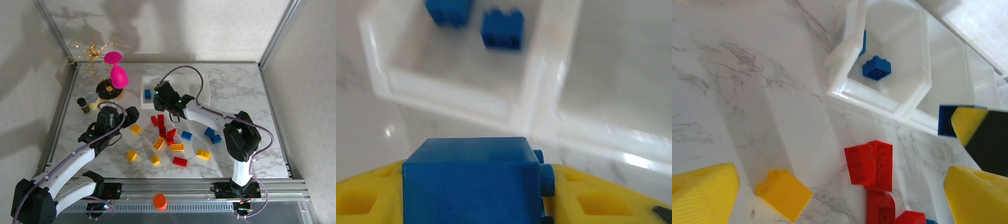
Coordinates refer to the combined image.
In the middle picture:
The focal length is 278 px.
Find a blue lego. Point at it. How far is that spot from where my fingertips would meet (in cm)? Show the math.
Where the fingertips would meet: pixel (479, 178), depth ≈ 9.3 cm
Blue lego: pixel (468, 178), depth ≈ 7.6 cm
Forward = object depth - fingertip depth = 7.6 - 9.3 = -1.7 cm
Right of the fingertips ≈ -0.3 cm
Down from the fingertips ≈ -0.7 cm
Total distance = sqrt(forward^2 + right^2 + down^2) = sqrt((-1.7)^2 + (-0.3)^2 + (-0.7)^2) = 1.9 cm
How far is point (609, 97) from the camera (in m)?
0.213
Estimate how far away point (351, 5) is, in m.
0.278
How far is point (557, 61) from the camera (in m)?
0.149
